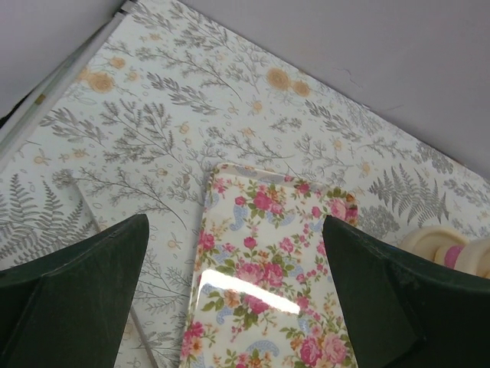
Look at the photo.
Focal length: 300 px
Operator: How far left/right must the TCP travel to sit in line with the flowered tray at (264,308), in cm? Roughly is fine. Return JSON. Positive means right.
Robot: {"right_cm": 3}
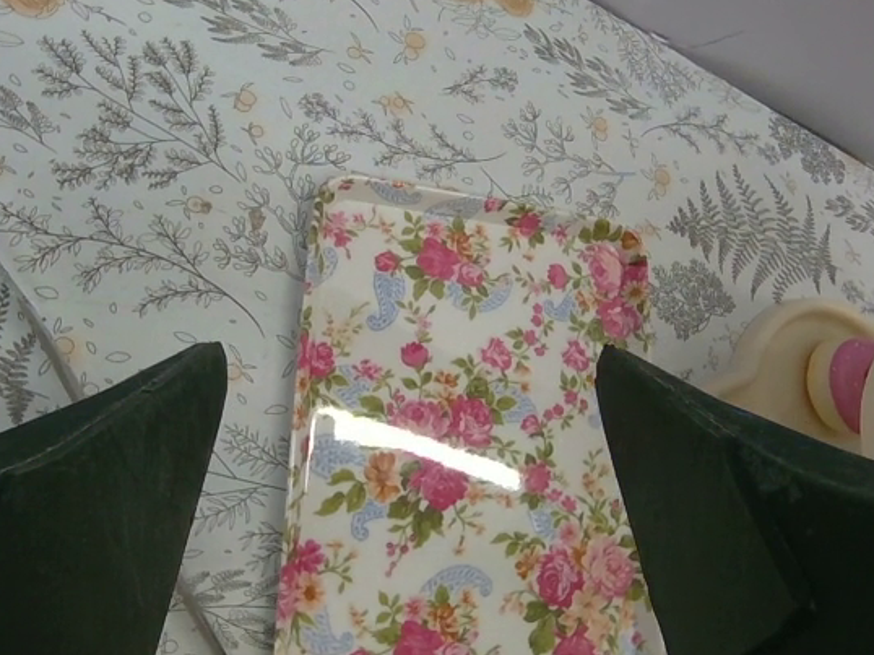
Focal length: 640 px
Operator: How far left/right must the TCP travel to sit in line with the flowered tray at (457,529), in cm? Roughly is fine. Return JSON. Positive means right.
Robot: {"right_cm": 2}
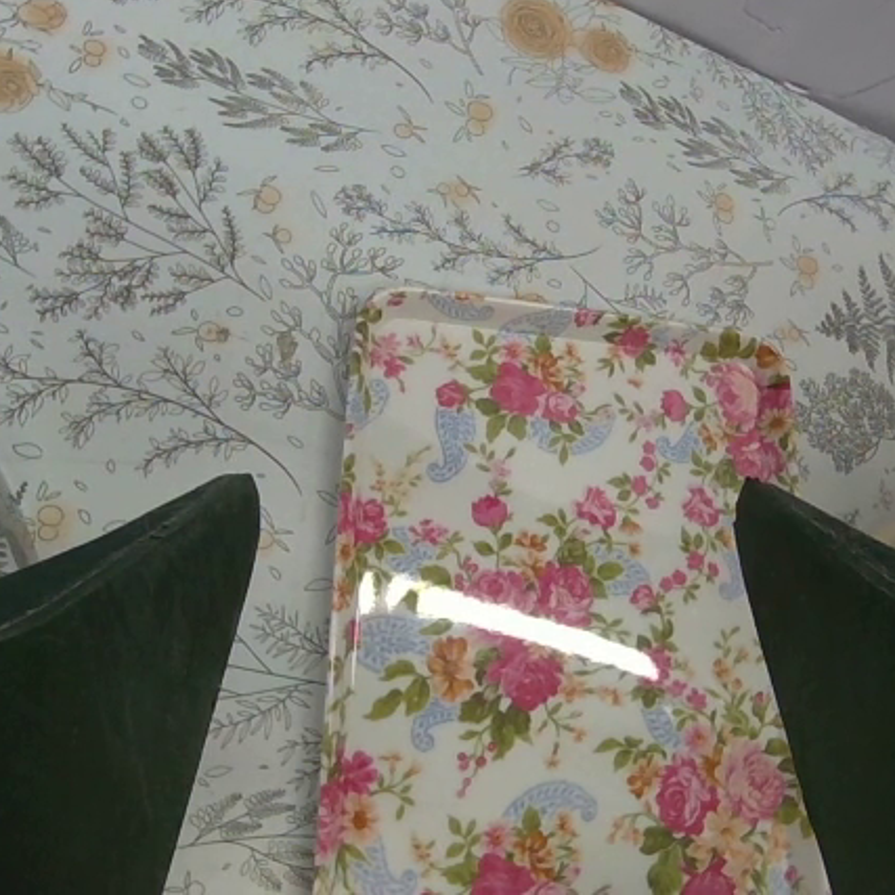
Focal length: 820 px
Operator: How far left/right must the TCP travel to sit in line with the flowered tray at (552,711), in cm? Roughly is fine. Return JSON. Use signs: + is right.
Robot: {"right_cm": 2}
